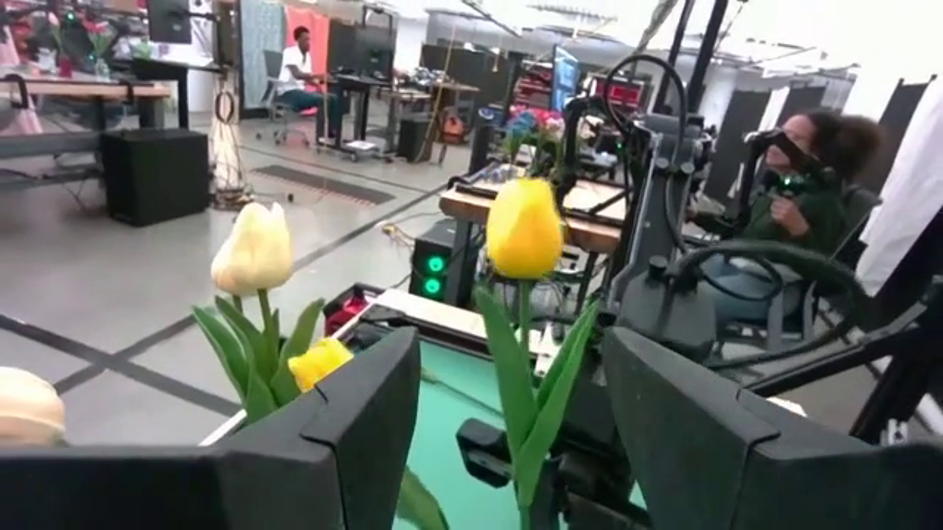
To keep a napkin apart from the long green leaf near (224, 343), which side of the photo, right or left, should it be placed on? right
To centre the long green leaf in the frame, would a left or right pan of the camera help? left
